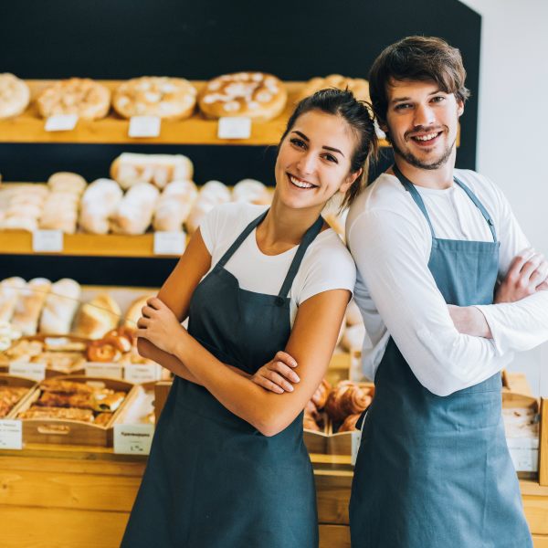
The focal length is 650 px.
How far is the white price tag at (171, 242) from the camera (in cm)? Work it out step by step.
Edge pixels: (153, 243), (186, 243)
Real size ≈ 13.8 cm
Apparent size = 186 − 153 = 33 px
Depth = focal length × real size / apparent size = 650 × 13.8 / 33 = 271.8 cm
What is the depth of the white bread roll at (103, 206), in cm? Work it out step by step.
Edge pixels: (108, 179), (88, 233)
Real size ≈ 25.1 cm
Apparent size = √((108 − 88)² + (233 − 179)²) = 58 px
Depth = focal length × real size / apparent size = 650 × 25.1 / 58 = 281.3 cm
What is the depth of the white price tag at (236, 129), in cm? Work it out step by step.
Edge pixels: (217, 128), (251, 128)
Real size ≈ 13.9 cm
Apparent size = 251 − 217 = 34 px
Depth = focal length × real size / apparent size = 650 × 13.9 / 34 = 265.7 cm
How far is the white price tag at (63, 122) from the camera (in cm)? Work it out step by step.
Edge pixels: (44, 123), (77, 122)
Real size ≈ 14.0 cm
Apparent size = √((77 − 44)² + (123 − 122)²) = 33 px
Depth = focal length × real size / apparent size = 650 × 14.0 / 33 = 275.8 cm
